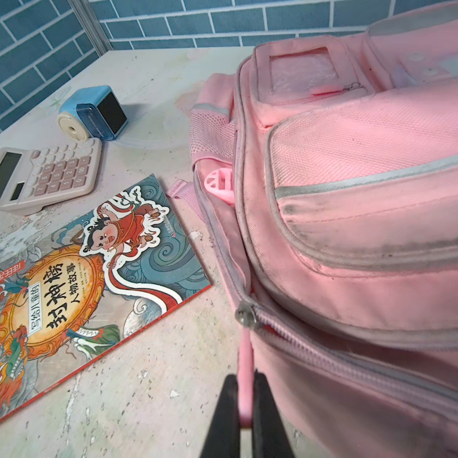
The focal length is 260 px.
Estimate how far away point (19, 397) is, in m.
0.22
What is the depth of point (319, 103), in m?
0.21
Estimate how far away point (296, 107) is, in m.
0.23
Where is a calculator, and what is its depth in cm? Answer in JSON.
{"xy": [26, 180], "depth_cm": 36.7}
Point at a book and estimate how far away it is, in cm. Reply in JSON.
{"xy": [66, 299], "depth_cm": 26.1}
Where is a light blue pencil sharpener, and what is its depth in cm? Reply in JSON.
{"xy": [92, 115], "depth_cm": 39.3}
